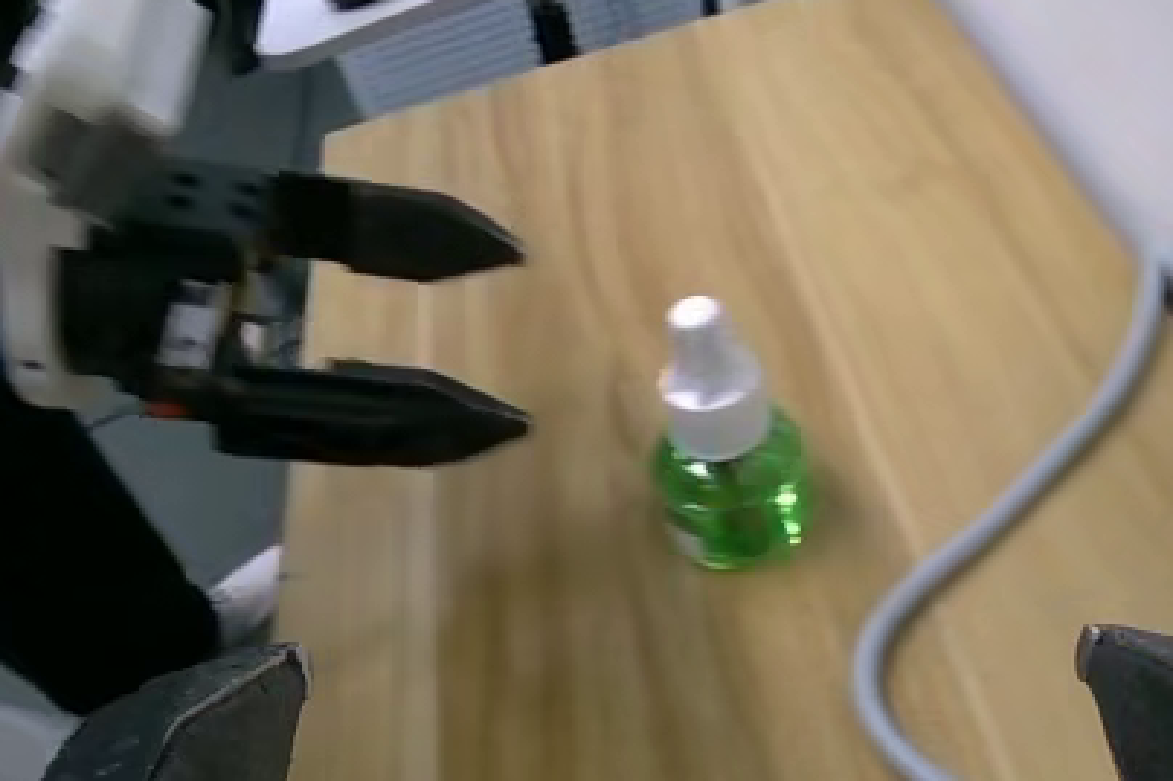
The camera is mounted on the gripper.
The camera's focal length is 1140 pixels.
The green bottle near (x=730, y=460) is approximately 4 cm in width.
